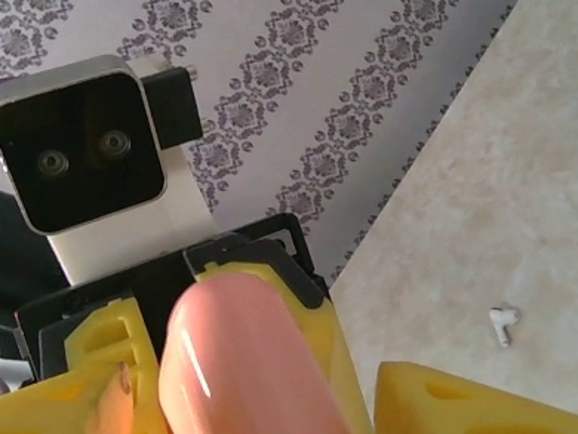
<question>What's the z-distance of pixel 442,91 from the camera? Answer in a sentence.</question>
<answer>The camera is separated from pixel 442,91 by 79.0 cm.</answer>
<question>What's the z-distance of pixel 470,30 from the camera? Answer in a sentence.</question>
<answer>The camera is separated from pixel 470,30 by 77.1 cm.</answer>
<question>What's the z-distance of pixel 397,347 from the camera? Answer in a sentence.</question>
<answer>The camera is separated from pixel 397,347 by 60.8 cm.</answer>
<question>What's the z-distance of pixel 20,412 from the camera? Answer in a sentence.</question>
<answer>The camera is separated from pixel 20,412 by 7.3 cm.</answer>
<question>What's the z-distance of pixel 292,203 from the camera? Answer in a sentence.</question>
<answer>The camera is separated from pixel 292,203 by 78.7 cm.</answer>
